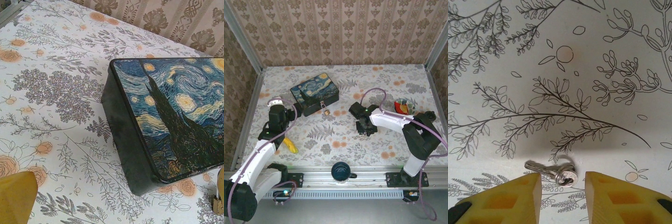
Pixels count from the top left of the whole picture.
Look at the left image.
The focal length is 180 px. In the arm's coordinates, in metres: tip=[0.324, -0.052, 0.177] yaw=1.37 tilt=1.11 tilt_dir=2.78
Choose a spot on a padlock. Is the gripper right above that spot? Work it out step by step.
Padlock: at (216, 205)
Going straight down, the gripper lands at: (87, 217)
Gap right in the picture ≈ 0.179 m
Gap up in the picture ≈ 0.016 m
Picture right, in the arm's axes = (cos(yaw), sin(yaw)) = (cos(1.37), sin(1.37)) = (0.199, 0.980)
Picture up, in the arm's axes = (-sin(yaw), cos(yaw)) = (-0.980, 0.199)
Move = gap right × picture right + gap up × picture up = 0.179 × (0.199, 0.980) + 0.016 × (-0.980, 0.199) = (0.020, 0.179) m
Goal = tip + move = (0.324, -0.052) + (0.020, 0.179) = (0.344, 0.127) m
Distance to move = √(0.020² + 0.179²) = 0.180 m
Lined up (within 0.02 m)? 0.180 ≥ 0.02, so no
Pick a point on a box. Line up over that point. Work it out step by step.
Box: at (182, 116)
Going straight down, the gripper lands at: (87, 217)
Gap right in the picture ≈ 0.101 m
Gap up in the picture ≈ 0.106 m
Picture right, in the arm's axes = (cos(yaw), sin(yaw)) = (cos(1.37), sin(1.37)) = (0.199, 0.980)
Picture up, in the arm's axes = (-sin(yaw), cos(yaw)) = (-0.980, 0.199)
Move = gap right × picture right + gap up × picture up = 0.101 × (0.199, 0.980) + 0.106 × (-0.980, 0.199) = (-0.084, 0.120) m
Goal = tip + move = (0.324, -0.052) + (-0.084, 0.120) = (0.240, 0.068) m
Distance to move = √((-0.084)² + 0.120²) = 0.146 m
Already lined up (within 0.02 m)? 0.146 ≥ 0.02, so no
